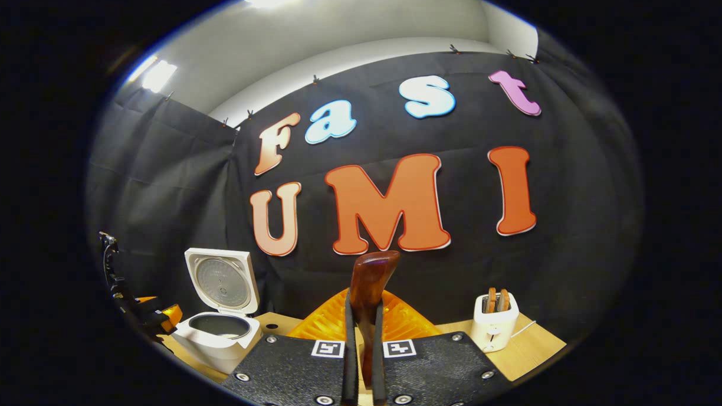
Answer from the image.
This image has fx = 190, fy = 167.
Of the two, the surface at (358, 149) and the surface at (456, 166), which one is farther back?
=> The surface at (358, 149)
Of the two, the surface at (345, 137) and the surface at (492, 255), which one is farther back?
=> The surface at (345, 137)
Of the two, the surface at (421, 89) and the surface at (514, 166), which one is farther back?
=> The surface at (421, 89)
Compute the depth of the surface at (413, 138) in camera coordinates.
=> 53.4 centimetres
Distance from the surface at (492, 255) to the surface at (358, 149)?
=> 55.4 centimetres
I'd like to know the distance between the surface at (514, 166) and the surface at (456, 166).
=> 19.7 centimetres
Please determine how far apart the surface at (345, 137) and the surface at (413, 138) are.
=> 23.0 centimetres
